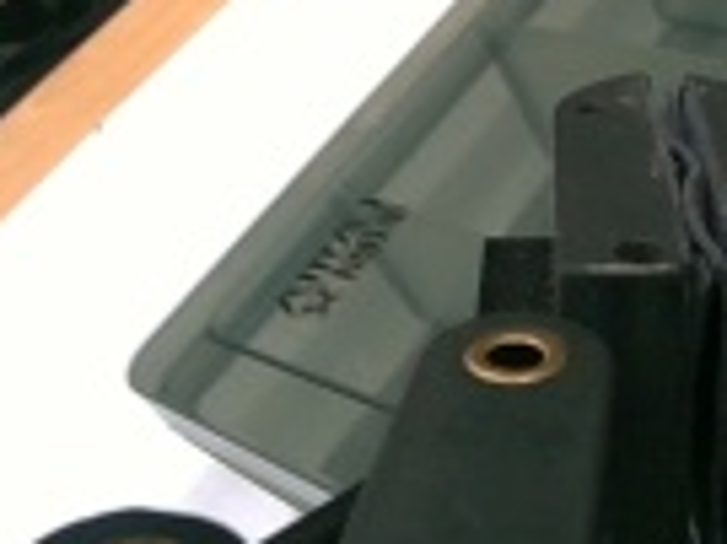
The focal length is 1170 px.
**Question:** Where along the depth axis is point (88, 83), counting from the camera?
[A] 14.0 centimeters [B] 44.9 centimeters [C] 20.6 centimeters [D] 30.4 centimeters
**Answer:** [B]

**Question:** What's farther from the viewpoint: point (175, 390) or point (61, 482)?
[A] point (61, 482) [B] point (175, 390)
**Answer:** [A]

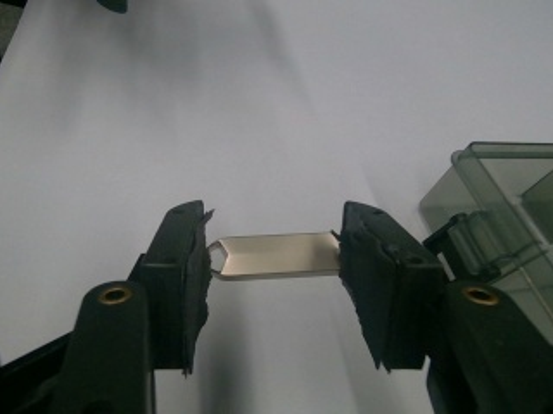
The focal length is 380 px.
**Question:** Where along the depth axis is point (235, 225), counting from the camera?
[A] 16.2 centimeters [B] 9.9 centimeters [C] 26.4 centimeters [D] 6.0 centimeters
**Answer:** [A]

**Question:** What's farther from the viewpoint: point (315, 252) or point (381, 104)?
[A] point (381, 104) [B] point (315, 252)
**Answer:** [A]

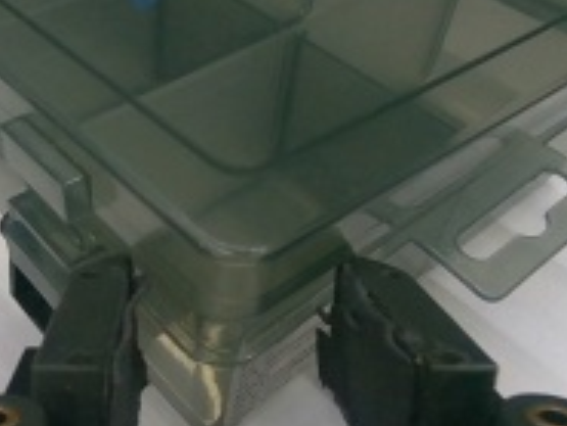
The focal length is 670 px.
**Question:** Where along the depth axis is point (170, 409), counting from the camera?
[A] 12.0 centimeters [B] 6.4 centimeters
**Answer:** [A]

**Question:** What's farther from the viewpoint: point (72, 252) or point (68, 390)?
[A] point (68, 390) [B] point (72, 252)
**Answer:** [B]

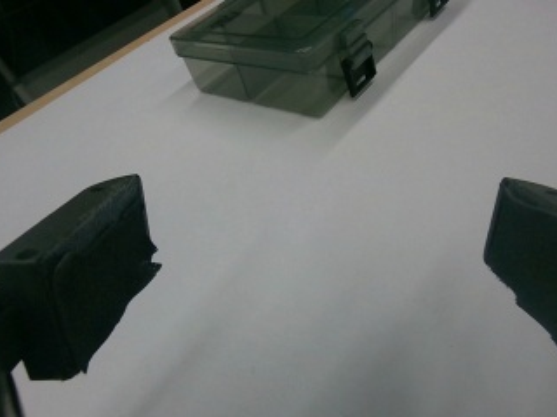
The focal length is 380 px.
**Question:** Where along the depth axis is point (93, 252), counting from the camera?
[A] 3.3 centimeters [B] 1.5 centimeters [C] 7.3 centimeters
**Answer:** [C]

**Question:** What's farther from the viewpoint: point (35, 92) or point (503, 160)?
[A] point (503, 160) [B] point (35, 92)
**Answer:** [B]

